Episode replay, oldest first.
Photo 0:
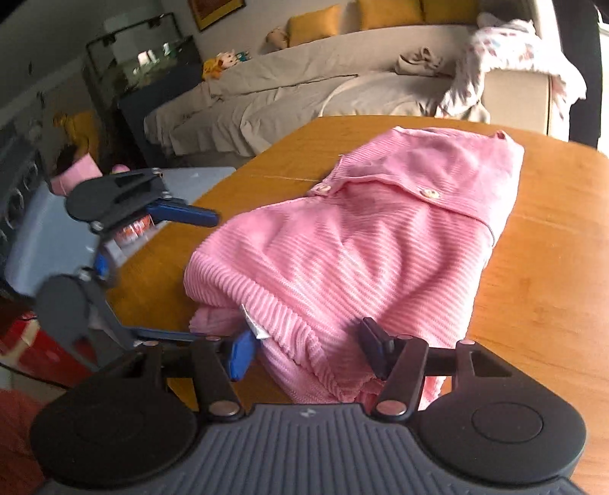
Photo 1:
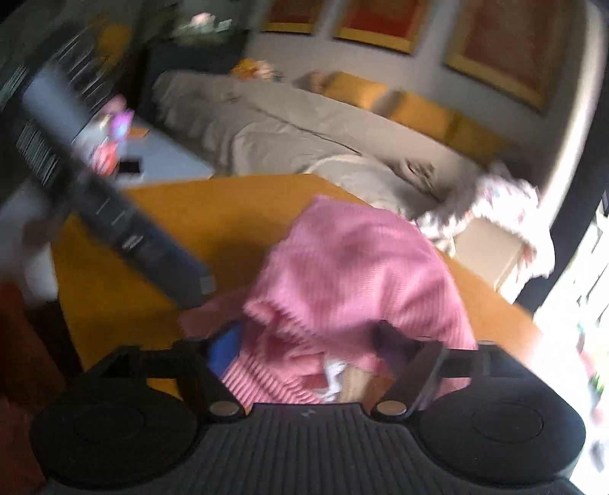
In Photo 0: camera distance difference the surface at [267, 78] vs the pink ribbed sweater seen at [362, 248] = 61.4 in
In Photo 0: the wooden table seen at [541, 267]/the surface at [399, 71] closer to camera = the wooden table seen at [541, 267]
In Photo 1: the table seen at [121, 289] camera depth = 7.4 in
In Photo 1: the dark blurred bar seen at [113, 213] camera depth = 5.4 in
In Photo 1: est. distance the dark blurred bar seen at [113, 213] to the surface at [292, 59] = 96.7 in
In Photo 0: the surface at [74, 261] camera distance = 5.7 in
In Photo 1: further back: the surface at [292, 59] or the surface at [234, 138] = the surface at [292, 59]
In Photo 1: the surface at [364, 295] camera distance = 5.2 in
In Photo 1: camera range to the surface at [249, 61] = 81.6 in
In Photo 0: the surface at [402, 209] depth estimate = 7.1 in
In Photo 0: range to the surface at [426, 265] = 6.1 in
